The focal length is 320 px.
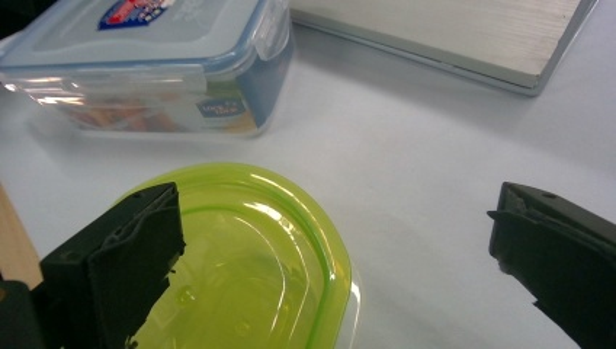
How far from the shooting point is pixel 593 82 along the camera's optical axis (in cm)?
19.5

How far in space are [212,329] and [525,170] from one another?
18.1 cm

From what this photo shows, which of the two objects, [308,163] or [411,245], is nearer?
[411,245]

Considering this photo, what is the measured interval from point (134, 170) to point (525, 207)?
0.770ft

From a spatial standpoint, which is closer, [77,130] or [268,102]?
[268,102]

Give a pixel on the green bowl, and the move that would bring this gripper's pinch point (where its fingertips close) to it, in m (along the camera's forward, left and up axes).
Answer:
(247,268), offset (0.047, 0.039, -0.039)

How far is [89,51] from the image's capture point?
0.194m

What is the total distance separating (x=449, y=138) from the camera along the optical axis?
7.58 inches

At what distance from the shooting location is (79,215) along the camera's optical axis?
214 mm

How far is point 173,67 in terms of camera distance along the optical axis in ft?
0.566

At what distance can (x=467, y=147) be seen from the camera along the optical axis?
0.187m

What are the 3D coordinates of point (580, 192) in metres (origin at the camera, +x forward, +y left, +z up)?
(0.159, -0.140, -0.009)

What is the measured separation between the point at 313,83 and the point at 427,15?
103mm

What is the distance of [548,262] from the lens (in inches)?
2.69

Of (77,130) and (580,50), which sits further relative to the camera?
(77,130)

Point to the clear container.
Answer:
(153, 66)

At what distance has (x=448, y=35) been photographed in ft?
0.734

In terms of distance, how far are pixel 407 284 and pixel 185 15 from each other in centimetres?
20.3

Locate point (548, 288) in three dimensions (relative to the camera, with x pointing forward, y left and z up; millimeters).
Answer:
(69, -53, -25)
